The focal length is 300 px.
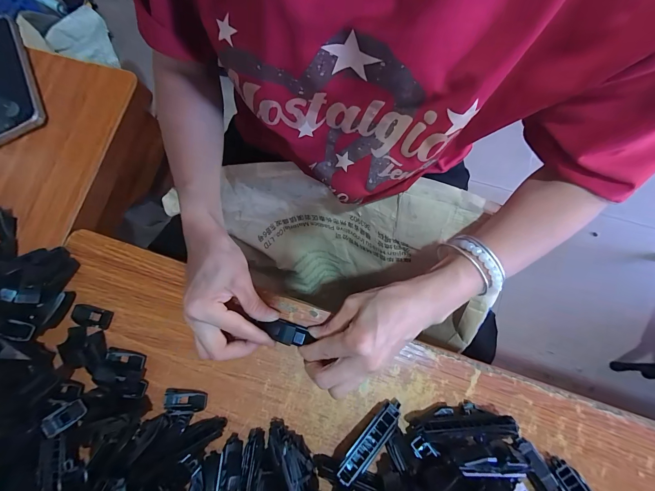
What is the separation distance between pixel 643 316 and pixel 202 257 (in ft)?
3.725

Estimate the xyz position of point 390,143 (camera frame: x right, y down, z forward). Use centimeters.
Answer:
(5.9, -9.5, 27.9)

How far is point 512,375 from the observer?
28.3 cm

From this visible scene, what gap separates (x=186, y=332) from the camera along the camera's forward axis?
0.313m

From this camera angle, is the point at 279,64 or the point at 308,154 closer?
the point at 279,64

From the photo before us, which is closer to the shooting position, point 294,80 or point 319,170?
point 294,80

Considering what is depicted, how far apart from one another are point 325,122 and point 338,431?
29.5cm

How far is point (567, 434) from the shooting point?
270mm

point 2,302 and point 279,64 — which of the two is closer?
point 279,64

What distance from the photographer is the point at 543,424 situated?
10.72 inches

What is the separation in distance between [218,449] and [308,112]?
33.2 centimetres

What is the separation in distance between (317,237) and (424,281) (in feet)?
0.914

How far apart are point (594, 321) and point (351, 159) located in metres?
0.958

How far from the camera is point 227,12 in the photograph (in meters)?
0.206

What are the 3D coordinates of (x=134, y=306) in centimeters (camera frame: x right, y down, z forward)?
(-20.6, 6.6, 31.8)

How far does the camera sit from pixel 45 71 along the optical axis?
1.237 feet

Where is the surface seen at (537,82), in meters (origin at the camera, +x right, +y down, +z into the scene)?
(0.148, -0.115, 0.210)

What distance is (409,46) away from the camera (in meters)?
0.188

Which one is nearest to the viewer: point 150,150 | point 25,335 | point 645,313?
point 25,335

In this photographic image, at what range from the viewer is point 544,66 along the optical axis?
0.662ft

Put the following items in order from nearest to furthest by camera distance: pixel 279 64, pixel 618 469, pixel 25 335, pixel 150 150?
1. pixel 279 64
2. pixel 618 469
3. pixel 25 335
4. pixel 150 150

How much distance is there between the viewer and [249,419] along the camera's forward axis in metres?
0.292

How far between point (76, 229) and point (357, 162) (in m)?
0.328
